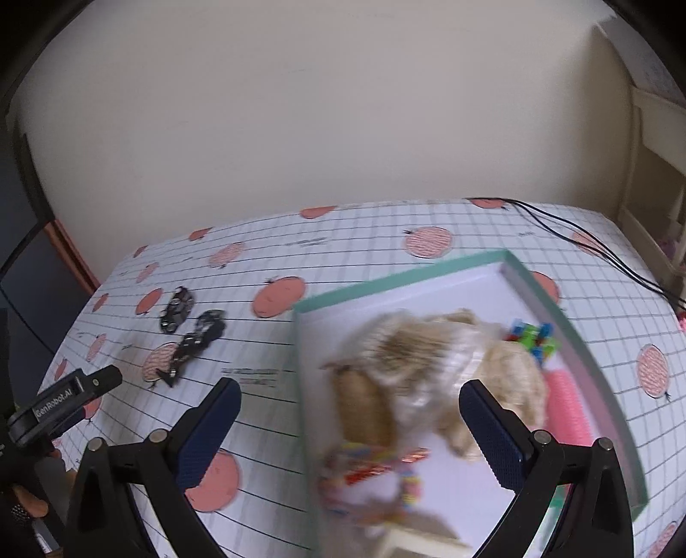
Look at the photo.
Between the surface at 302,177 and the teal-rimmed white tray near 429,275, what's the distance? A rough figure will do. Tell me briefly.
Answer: Around 32cm, point to point.
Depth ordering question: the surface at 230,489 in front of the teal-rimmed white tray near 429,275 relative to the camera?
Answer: yes
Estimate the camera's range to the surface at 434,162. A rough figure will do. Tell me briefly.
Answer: Approximately 38cm.
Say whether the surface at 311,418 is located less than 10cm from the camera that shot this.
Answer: no
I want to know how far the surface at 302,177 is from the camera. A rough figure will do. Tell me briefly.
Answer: Maybe 44cm.
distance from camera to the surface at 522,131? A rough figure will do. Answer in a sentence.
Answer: I'd estimate 30cm.
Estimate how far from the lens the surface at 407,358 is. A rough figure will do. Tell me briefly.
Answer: Depth: 16cm.
